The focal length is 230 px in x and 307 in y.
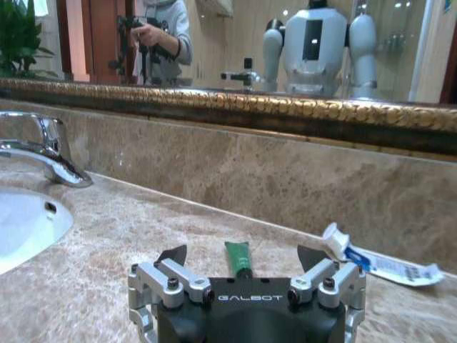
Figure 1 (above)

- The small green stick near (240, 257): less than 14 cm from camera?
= no
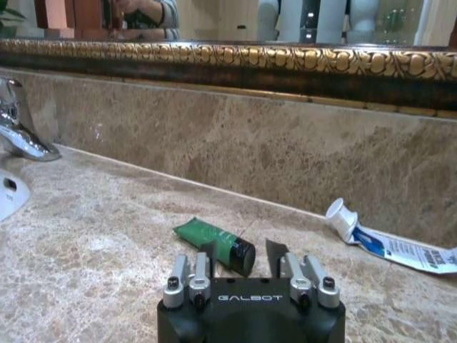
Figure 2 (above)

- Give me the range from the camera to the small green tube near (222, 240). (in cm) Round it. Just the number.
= 25
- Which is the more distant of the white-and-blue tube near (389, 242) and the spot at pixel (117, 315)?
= white-and-blue tube near (389, 242)
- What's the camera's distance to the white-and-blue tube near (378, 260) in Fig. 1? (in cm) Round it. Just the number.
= 35
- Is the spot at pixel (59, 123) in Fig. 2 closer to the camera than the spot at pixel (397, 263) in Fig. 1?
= no
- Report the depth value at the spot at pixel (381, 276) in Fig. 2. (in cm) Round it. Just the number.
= 25
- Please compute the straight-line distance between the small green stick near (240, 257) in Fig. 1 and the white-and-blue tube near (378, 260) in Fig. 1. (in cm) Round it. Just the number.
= 22
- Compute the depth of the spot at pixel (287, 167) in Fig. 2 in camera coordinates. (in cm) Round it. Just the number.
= 35
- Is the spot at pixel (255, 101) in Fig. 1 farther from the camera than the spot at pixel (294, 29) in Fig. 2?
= no
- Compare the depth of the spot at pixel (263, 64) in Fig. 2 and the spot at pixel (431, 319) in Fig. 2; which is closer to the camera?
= spot at pixel (431, 319) in Fig. 2
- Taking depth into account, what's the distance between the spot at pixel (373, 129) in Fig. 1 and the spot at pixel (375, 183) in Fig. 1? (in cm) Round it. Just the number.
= 6
